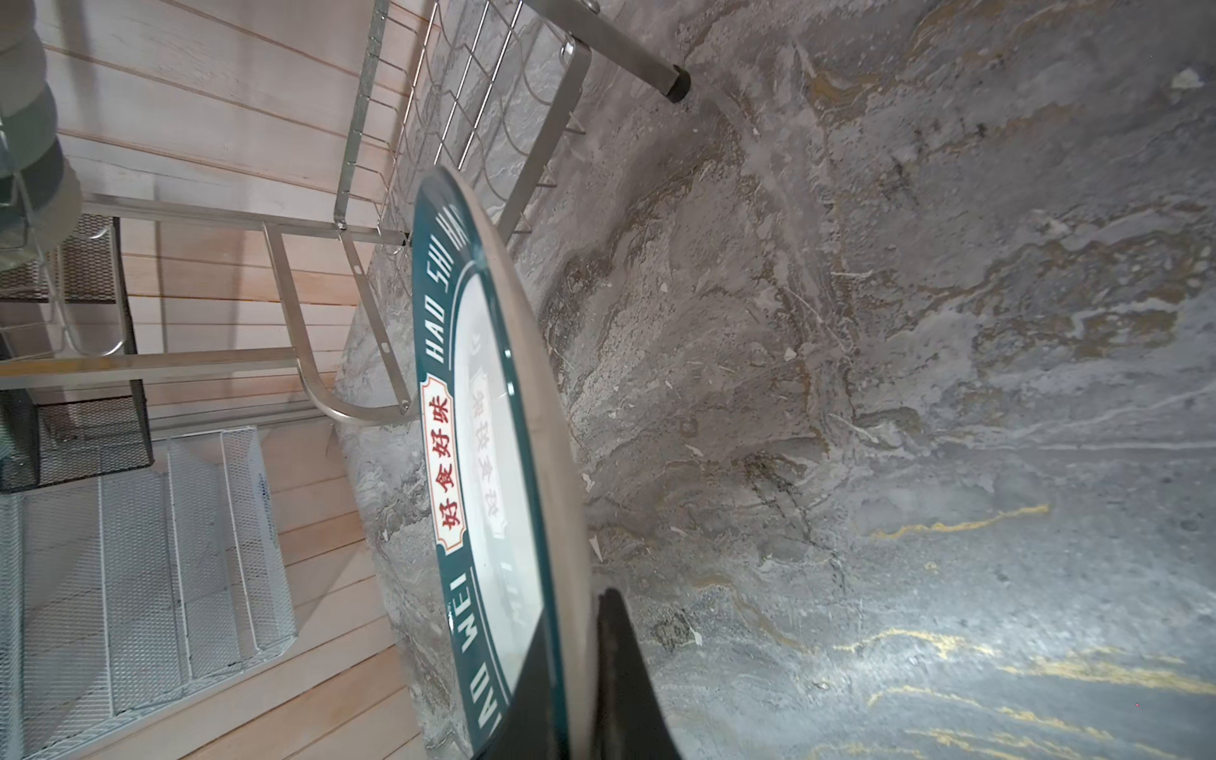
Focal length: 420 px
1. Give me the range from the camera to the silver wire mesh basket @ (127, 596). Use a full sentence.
In camera coordinates, the silver wire mesh basket @ (127, 596) has a depth of 0.567 metres.
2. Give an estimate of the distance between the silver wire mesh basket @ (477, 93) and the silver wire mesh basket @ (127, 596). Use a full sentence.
The straight-line distance between the silver wire mesh basket @ (477, 93) and the silver wire mesh basket @ (127, 596) is 0.749 metres.
